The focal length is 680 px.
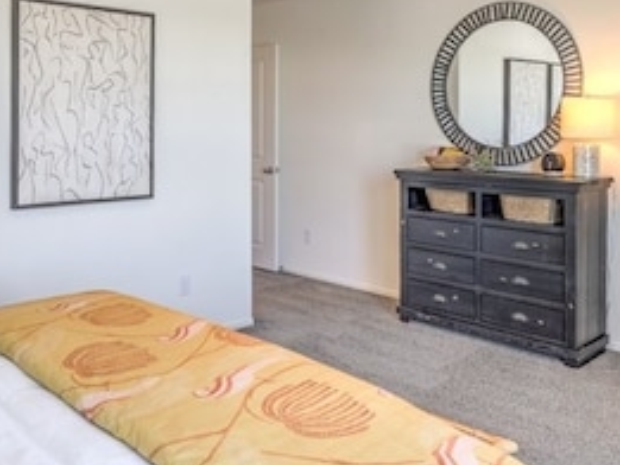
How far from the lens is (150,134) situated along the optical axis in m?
3.73

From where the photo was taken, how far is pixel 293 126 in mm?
5838

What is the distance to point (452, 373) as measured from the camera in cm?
375

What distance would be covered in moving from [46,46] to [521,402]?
2.88 m

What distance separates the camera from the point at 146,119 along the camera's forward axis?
3688 mm

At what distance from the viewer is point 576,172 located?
4.09 m

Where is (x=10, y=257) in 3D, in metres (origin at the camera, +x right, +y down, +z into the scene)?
(-1.50, 0.12, 3.27)

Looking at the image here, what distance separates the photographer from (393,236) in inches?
207

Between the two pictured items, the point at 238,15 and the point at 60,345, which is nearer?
the point at 60,345

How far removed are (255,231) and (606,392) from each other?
3.44 m

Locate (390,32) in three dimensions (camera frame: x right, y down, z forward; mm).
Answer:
(588, -1515, 5000)

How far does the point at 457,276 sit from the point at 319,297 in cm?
122

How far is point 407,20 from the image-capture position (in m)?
4.88

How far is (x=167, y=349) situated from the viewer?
188 centimetres

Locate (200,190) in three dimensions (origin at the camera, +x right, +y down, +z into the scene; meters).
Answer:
(-0.68, -0.26, 4.07)

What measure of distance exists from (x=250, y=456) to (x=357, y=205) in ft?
13.9

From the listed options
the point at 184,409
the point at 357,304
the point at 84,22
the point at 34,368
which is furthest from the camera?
the point at 357,304

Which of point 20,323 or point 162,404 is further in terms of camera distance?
point 20,323

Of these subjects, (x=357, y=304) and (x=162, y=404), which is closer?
(x=162, y=404)

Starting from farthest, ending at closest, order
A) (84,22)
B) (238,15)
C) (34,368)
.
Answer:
(238,15), (84,22), (34,368)

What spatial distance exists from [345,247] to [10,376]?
3963 mm

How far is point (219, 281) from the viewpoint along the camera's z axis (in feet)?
14.0

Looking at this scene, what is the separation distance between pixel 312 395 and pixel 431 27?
3.76m
